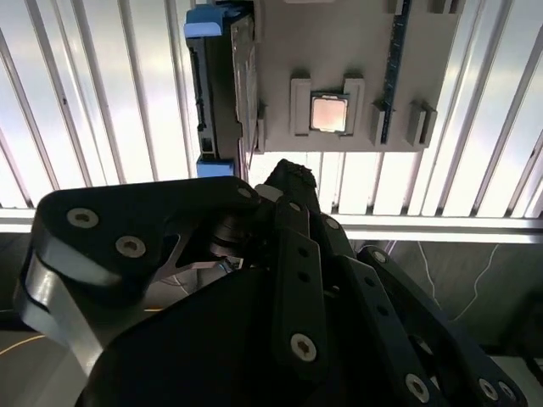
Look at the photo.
Seen from the camera, the small square silver processor chip seen at (328, 108) lies at a depth of 307mm.
Measured across, the small square silver processor chip seen at (328, 108) comes to 32mm.
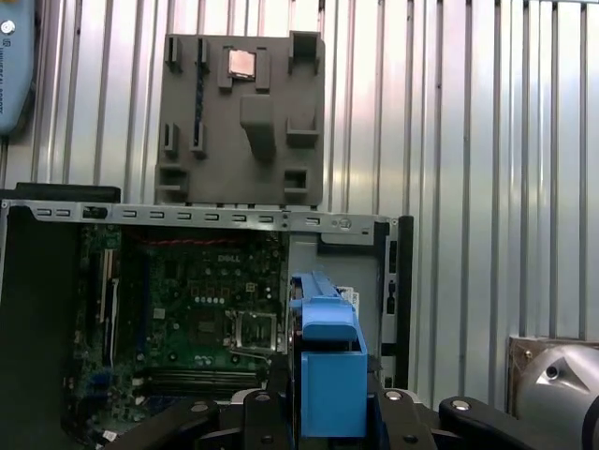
Seen from the camera, the small silver chip seen at (241, 61) lies at a depth of 466mm.
Measured across, the small silver chip seen at (241, 61) comes to 33mm.
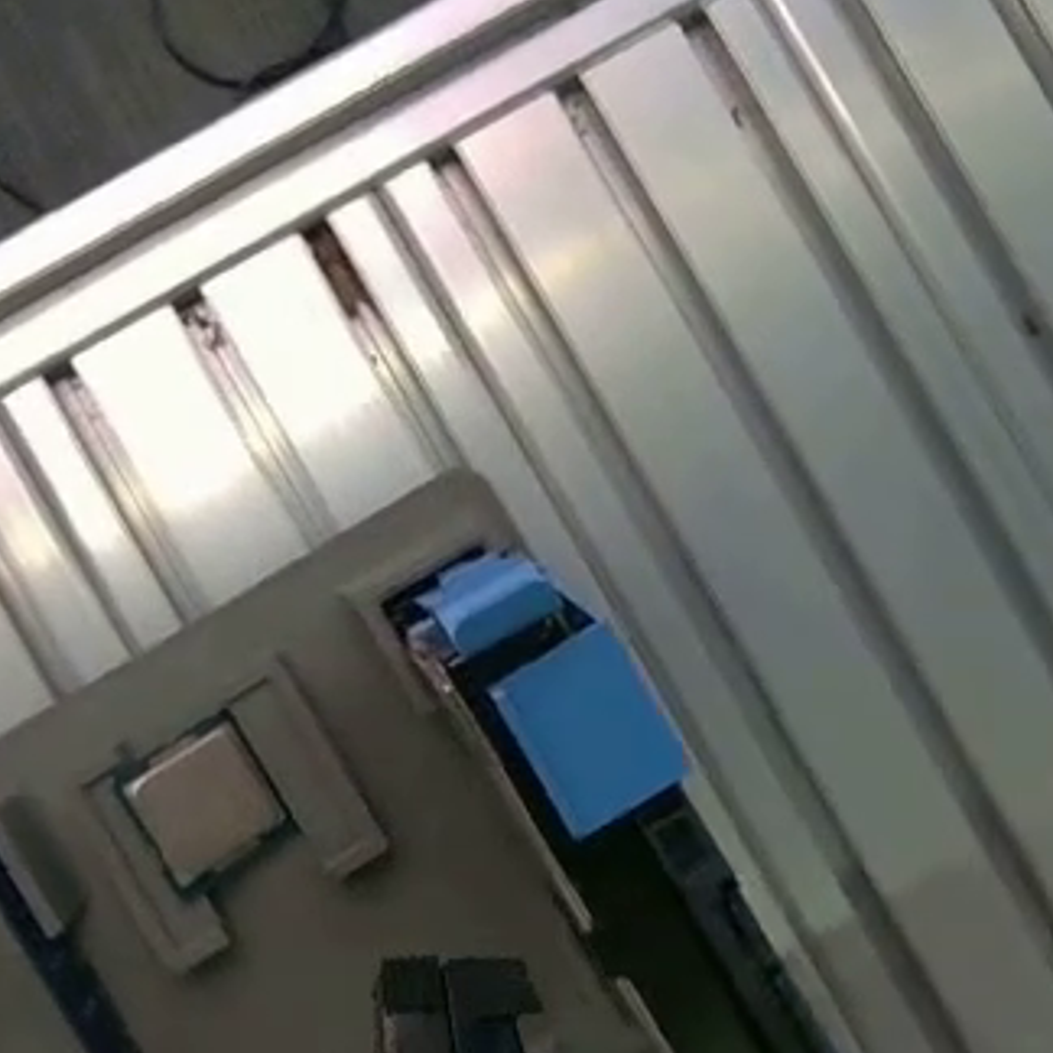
Seen from the camera, the small square silver processor chip seen at (199, 801) lies at a depth of 328mm.
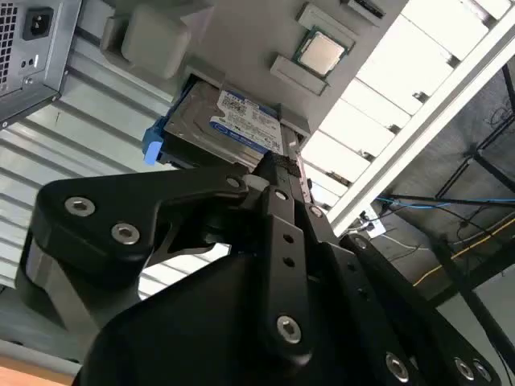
Seen from the camera, the small square silver processor chip seen at (320, 55) lies at a depth of 285mm.
